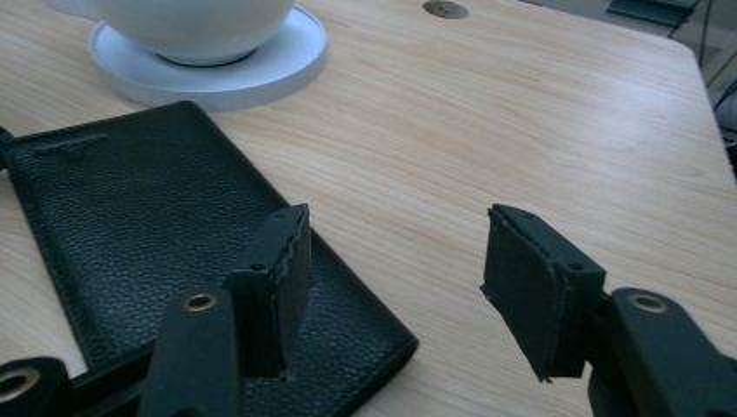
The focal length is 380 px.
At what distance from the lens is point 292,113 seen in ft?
0.822

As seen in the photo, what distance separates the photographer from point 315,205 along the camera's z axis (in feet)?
0.652

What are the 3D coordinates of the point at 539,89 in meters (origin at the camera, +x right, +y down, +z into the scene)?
(0.138, -0.095, 0.303)

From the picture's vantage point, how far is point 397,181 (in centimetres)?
21.6

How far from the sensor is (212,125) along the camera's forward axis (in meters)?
0.210

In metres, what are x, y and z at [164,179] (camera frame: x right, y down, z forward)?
(-0.097, -0.013, 0.178)

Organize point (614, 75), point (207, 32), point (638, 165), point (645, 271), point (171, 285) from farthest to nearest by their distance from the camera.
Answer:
point (614, 75), point (638, 165), point (207, 32), point (645, 271), point (171, 285)

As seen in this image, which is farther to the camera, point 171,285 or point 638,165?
point 638,165

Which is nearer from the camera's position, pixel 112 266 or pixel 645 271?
pixel 112 266

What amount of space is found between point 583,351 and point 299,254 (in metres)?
0.062

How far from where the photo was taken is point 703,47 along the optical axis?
1.066 m

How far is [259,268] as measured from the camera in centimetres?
7.0

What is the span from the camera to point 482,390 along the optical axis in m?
0.144

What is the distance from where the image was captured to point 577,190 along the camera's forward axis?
0.742 ft

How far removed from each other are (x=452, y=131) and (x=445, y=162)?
1.34 inches

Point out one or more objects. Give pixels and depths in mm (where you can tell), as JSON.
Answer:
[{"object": "small dark disc", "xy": [445, 7]}, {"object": "white bowl", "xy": [195, 26], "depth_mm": 212}, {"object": "wooden table", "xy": [537, 122], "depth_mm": 270}, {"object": "black leather wallet", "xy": [148, 226], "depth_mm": 160}]

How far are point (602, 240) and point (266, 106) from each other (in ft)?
0.713

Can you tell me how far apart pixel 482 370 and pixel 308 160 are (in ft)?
0.465
